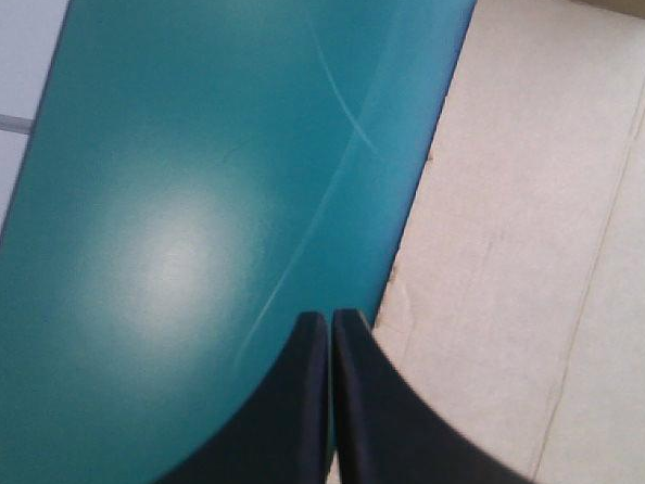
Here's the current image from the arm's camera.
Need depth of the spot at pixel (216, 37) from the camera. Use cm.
31 centimeters.
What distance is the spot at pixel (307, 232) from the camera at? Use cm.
30 centimeters.
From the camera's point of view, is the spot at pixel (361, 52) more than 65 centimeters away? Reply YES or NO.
NO.
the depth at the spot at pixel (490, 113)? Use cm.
30 centimeters.
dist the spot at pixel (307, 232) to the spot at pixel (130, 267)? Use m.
0.11 meters.
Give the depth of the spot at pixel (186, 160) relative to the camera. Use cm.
31 centimeters.
